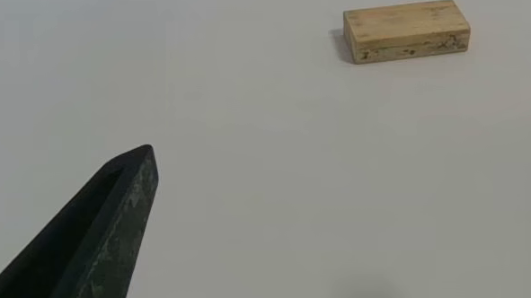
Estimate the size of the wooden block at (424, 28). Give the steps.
Real span ~ 6.2 cm
Edge pixels: (345, 38), (468, 24)
Apparent span = sqrt((468 - 345)**2 + (38 - 24)**2) = 124 px
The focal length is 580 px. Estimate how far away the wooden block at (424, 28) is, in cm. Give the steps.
Depth = focal length * real span / apparent span = 580 * 6.2 / 124 = 29.0 cm
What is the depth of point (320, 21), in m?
0.32
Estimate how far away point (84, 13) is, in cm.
33.6
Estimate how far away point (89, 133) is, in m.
0.26
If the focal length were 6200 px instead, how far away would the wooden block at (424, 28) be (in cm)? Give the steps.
Depth = focal length * real span / apparent span = 6200 * 6.2 / 124 = 310.0 cm
